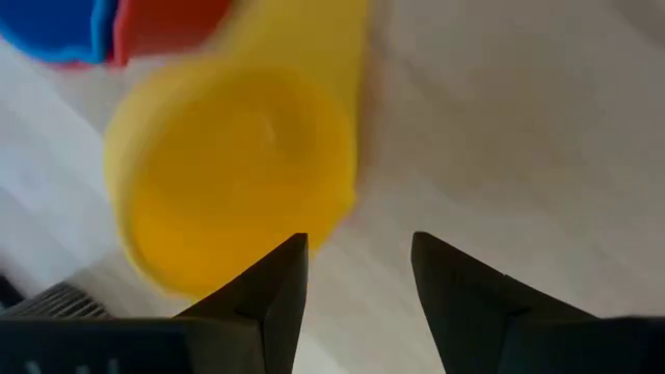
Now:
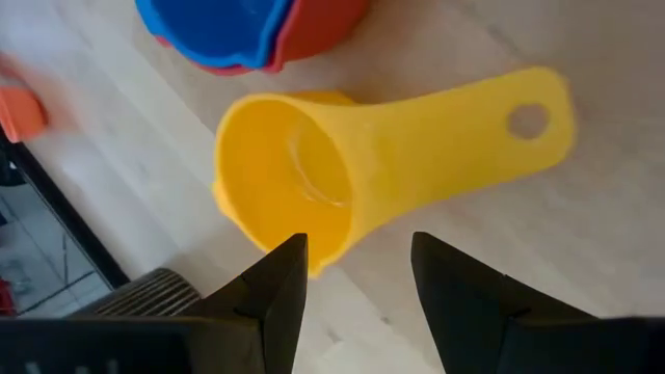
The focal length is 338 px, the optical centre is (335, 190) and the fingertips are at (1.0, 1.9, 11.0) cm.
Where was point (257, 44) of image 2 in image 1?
[89, 33]
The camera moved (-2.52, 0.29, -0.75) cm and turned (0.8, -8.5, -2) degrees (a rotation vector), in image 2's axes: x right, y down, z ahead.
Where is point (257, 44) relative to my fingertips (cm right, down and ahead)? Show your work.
Match in image 1: (89, 33)
Lens distortion: small
Corrected for the turn = (89, 33) rotated by (-0.8, 8.5, 2) degrees = (165, 45)
Disparity in x = 165 − 257 = -92 px
Pixels from centre = 165 − 335 = -170 px
Depth = (focal length × move right − pixels from centre × move ahead) ÷ disparity = (338 × (-2.52) − (-170) × (-0.75)) ÷ (-92) = (-851.76 − 127.5) ÷ (-92) = -979.26 ÷ (-92) = 10.6 cm
Right of the camera = (x − centre x) × depth ÷ focal length = (257 − 335) × 10.6 ÷ 338 = -2.4 cm
Down from the camera = (y − centre y) × depth ÷ focal length = (44 − 190) × 10.6 ÷ 338 = -4.6 cm
From the fingertips = (right, down, depth) − fingertips = (-2.4, -4.6, 10.6) − (1.0, 1.9, 11.0) = (-3.4, -6.5, -0.4) cm
Between the fingers? no
